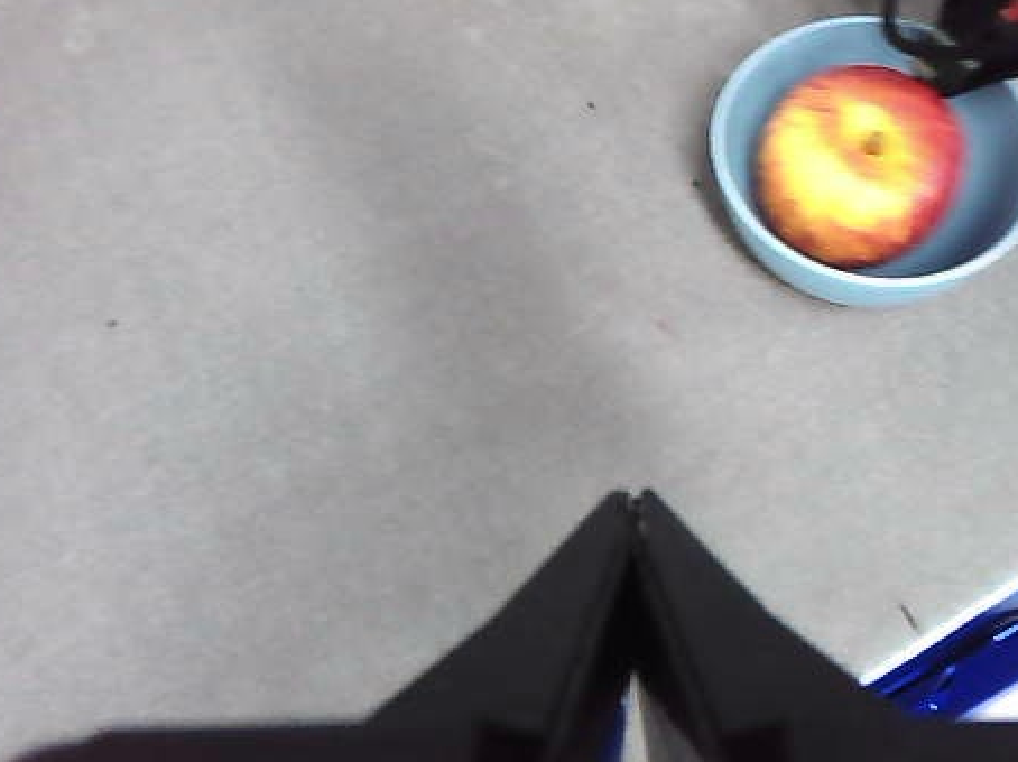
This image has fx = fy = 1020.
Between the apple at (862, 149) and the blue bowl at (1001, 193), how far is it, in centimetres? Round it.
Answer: 6 centimetres
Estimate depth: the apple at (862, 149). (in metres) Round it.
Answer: 0.37 metres
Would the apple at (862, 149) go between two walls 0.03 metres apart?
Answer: no
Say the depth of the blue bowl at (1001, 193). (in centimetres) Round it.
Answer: 38 centimetres
